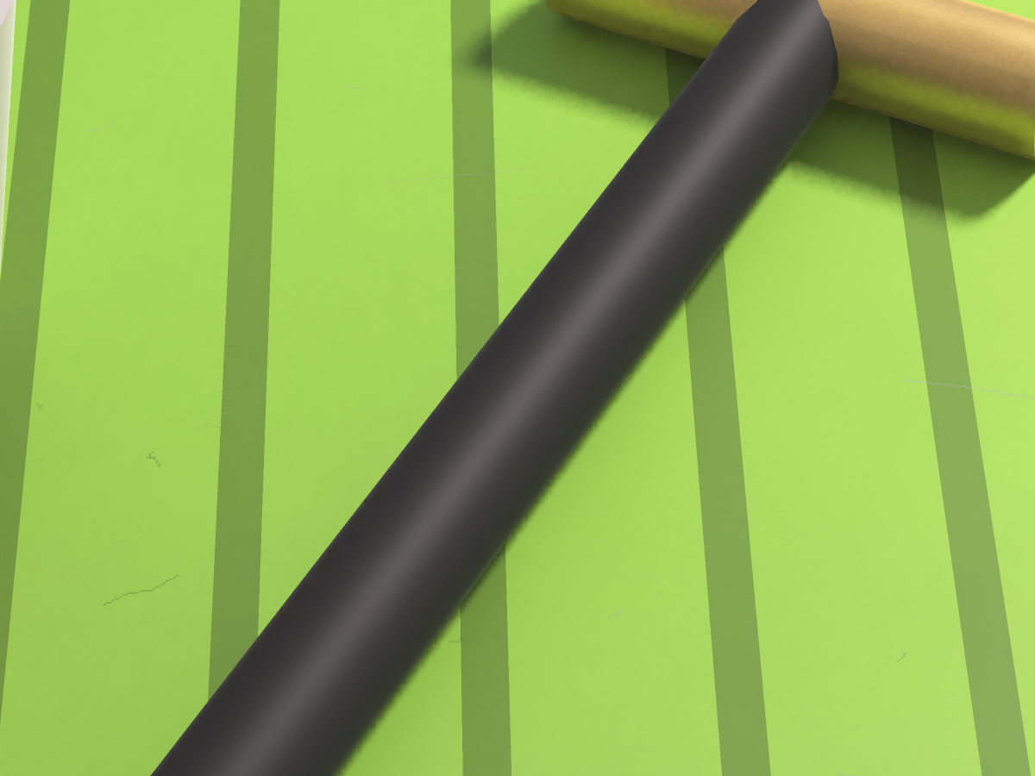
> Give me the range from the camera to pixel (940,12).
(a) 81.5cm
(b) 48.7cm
a
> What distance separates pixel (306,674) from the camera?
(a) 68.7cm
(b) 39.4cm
a
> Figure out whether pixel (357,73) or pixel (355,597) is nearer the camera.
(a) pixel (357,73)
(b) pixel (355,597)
b
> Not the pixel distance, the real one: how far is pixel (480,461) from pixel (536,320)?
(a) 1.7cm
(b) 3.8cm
b
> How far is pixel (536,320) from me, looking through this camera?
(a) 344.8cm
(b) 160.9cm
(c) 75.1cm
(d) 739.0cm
c
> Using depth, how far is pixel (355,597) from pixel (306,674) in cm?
1.9cm
